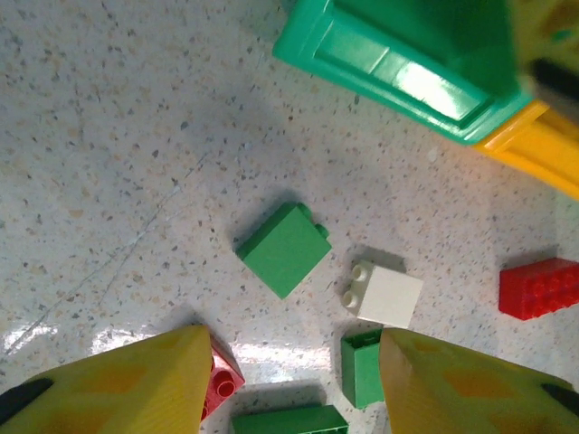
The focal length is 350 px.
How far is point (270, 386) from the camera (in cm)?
20.1
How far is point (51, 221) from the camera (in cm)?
15.1
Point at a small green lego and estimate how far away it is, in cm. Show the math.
Pixel: (288, 246)
Opposite edges: (258, 276), (312, 222)
Size in pixels = sqrt((312 - 258)^2 + (276 - 222)^2) = 76 px
Physical size ≈ 3.8 cm
Distance = focal length * physical size / size in pixels = 350 * 3.8 / 76 = 17.5 cm
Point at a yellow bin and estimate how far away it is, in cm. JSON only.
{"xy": [537, 142], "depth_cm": 19.4}
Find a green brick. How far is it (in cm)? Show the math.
Pixel: (363, 391)
Opposite edges: (360, 334), (363, 407)
Size in pixels = sqrt((363 - 360)^2 + (407 - 334)^2) = 73 px
Physical size ≈ 4.2 cm
Distance = focal length * physical size / size in pixels = 350 * 4.2 / 73 = 20.1 cm
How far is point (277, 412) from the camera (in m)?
0.20
